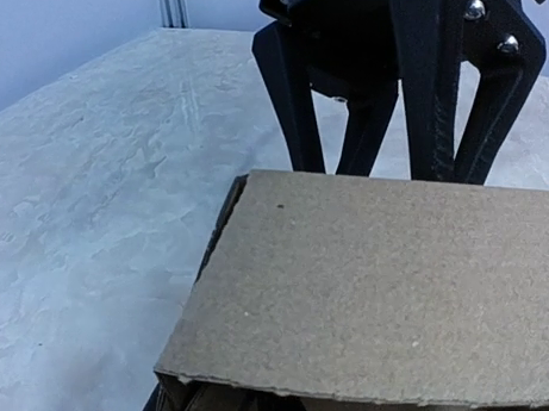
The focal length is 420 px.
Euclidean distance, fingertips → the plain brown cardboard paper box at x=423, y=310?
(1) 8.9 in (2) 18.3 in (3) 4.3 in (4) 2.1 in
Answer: 4
